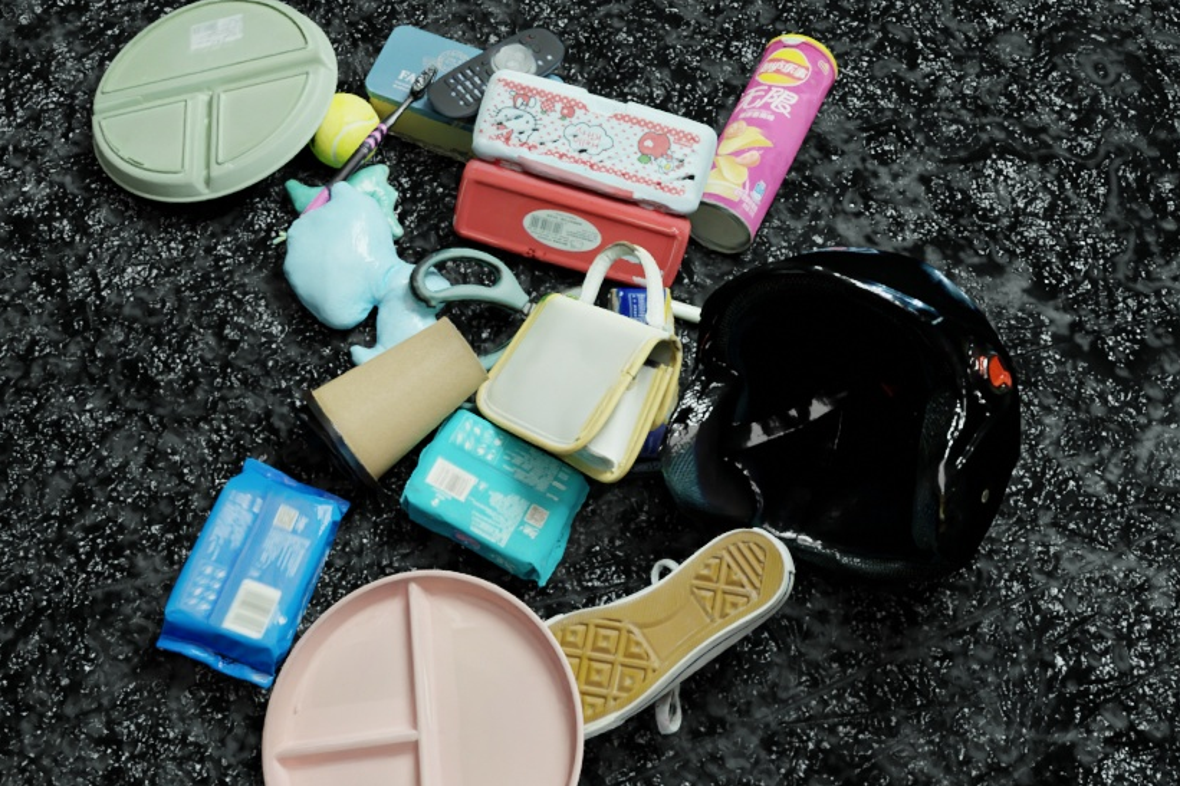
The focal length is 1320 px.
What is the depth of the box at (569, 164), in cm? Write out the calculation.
Opposite edges: (472, 138), (700, 202)
Actual size across the view: about 20.1 cm
Size in the image = sqrt((700 - 472)^2 + (202 - 138)^2) = 237 px
Distance from the camera = focal length * actual size / size in the image = 1320 * 20.1 / 237 = 111.9 cm
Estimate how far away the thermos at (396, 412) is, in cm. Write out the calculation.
Opposite edges: (333, 448), (463, 336)
Actual size across the view: about 13.3 cm
Size in the image = sqrt((463 - 333)^2 + (448 - 336)^2) = 172 px
Distance from the camera = focal length * actual size / size in the image = 1320 * 13.3 / 172 = 102.1 cm
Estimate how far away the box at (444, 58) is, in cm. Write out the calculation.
Opposite edges: (369, 70), (556, 70)
Actual size across the view: about 16.9 cm
Size in the image = 556 - 369 = 187 px
Distance from the camera = focal length * actual size / size in the image = 1320 * 16.9 / 187 = 119.3 cm
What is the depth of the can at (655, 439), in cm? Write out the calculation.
Opposite edges: (664, 290), (655, 467)
Actual size across the view: about 14.4 cm
Size in the image = sqrt((664 - 655)^2 + (467 - 290)^2) = 177 px
Distance from the camera = focal length * actual size / size in the image = 1320 * 14.4 / 177 = 107.4 cm
